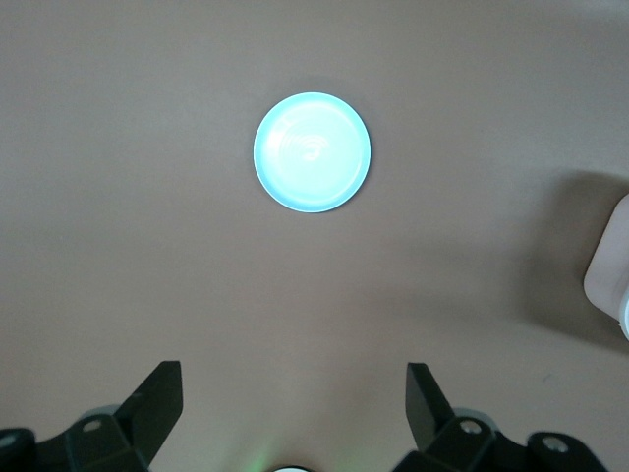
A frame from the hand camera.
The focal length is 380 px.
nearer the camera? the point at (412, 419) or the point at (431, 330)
point at (412, 419)
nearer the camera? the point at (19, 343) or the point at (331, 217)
point at (331, 217)
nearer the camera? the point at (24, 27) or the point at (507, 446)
point at (507, 446)
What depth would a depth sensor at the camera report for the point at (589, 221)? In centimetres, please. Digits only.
58.7
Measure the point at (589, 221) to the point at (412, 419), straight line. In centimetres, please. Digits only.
59.9
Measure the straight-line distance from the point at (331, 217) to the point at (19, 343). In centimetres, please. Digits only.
65.2
